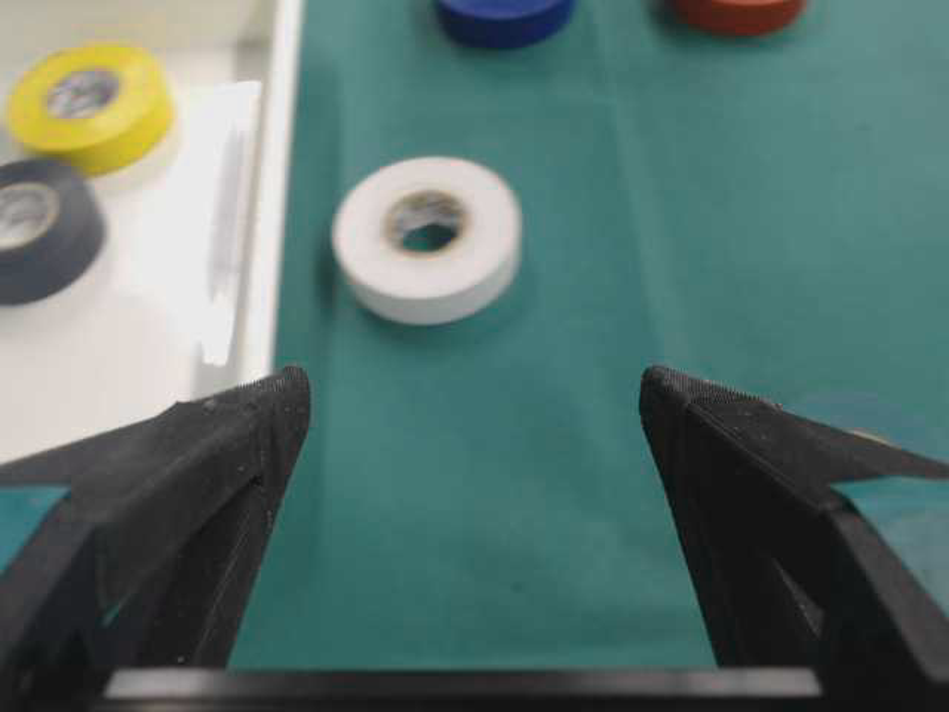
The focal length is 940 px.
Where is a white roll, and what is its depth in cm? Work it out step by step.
Pixel: (442, 285)
Edges: (332, 241), (519, 241)
Apparent size = 519 - 332 = 187 px
True size ≈ 7.7 cm
Depth = focal length * true size / apparent size = 940 * 7.7 / 187 = 38.7 cm
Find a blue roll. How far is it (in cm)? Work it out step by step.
Pixel: (479, 22)
Edges: (442, 24), (564, 24)
Apparent size = 564 - 442 = 122 px
True size ≈ 6.1 cm
Depth = focal length * true size / apparent size = 940 * 6.1 / 122 = 47.0 cm
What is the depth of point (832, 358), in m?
0.363
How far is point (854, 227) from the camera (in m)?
0.397
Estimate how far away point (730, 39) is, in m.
0.467
